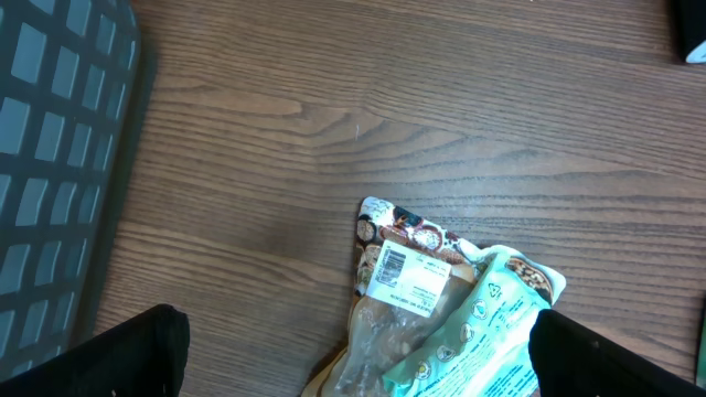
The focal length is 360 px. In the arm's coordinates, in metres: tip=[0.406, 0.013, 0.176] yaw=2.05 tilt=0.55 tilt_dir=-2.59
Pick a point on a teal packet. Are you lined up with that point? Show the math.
Teal packet: pixel (469, 362)
Spot straight below the gripper: (362, 269)
Gap right in the image: about 0.068 m
Gap up in the image: about -0.054 m
Image right, in the arm's axes = (cos(yaw), sin(yaw)) = (cos(2.05), sin(2.05)) = (-0.461, 0.887)
Image up, in the arm's axes = (-sin(yaw), cos(yaw)) = (-0.887, -0.461)
Move = gap right * image right + gap up * image up = 0.068 * (-0.461, 0.887) + (-0.054) * (-0.887, -0.461) = (0.017, 0.085) m
Goal = tip + move = (0.406, 0.013) + (0.017, 0.085) = (0.423, 0.098) m
Distance to move = sqrt(0.017^2 + 0.085^2) = 0.087 m
Lined up (within 0.02 m)? 0.087 >= 0.02, so no
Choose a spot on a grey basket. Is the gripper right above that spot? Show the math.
Grey basket: pixel (70, 39)
Spot straight below the gripper: (362, 269)
Gap right in the image: about -0.156 m
Gap up in the image: about 0.125 m
Image right, in the arm's axes = (cos(yaw), sin(yaw)) = (cos(2.05), sin(2.05)) = (-0.461, 0.887)
Image up, in the arm's axes = (-sin(yaw), cos(yaw)) = (-0.887, -0.461)
Move = gap right * image right + gap up * image up = -0.156 * (-0.461, 0.887) + 0.125 * (-0.887, -0.461) = (-0.039, -0.196) m
Goal = tip + move = (0.406, 0.013) + (-0.039, -0.196) = (0.367, -0.183) m
Distance to move = sqrt((-0.039)^2 + (-0.196)^2) = 0.200 m
Lined up (within 0.02 m)? 0.200 >= 0.02, so no
